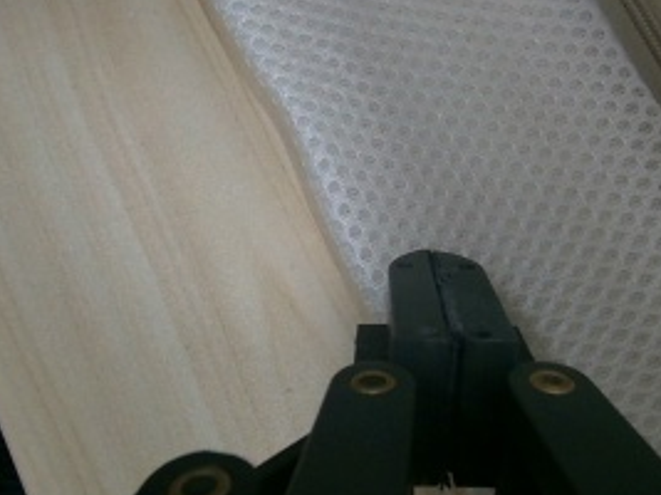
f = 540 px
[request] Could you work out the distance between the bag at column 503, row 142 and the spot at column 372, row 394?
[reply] About 7.1 cm.
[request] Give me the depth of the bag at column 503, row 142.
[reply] About 11.1 cm.
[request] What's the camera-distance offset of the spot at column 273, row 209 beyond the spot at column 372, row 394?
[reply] About 6.0 cm.
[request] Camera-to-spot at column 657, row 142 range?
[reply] About 10.6 cm.
